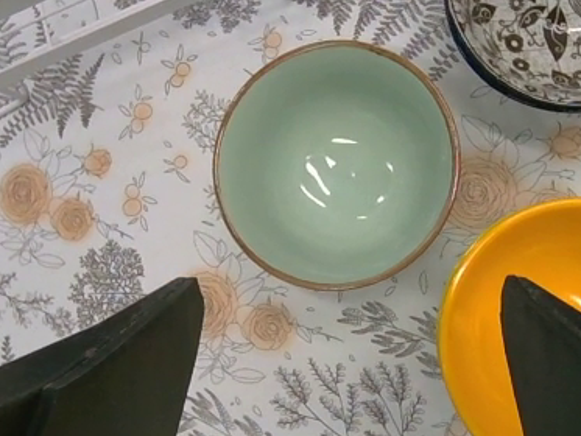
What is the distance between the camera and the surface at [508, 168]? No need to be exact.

From where the picture was taken, the surface at [508, 168] is about 32 cm away.

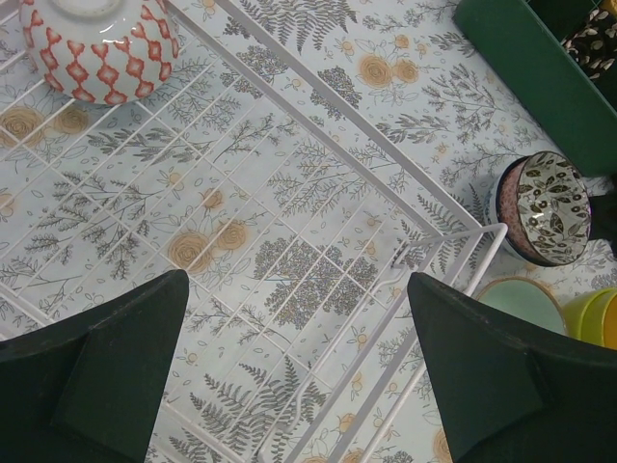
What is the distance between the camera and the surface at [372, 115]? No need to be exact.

From where the picture was taken, the surface at [372, 115] is about 42 cm away.

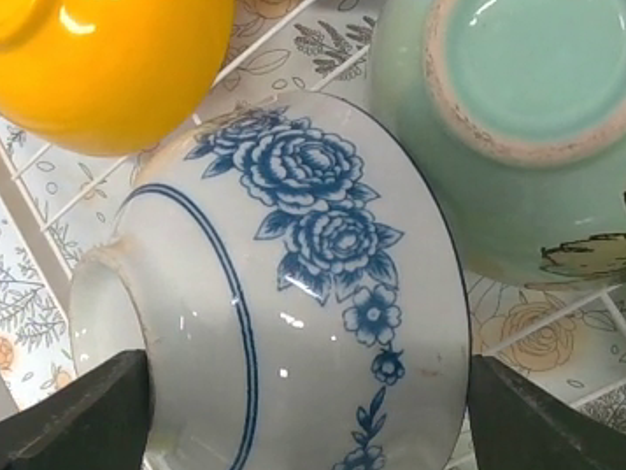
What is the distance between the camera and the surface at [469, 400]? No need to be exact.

From where the picture was taken, the surface at [469, 400] is about 15 cm away.

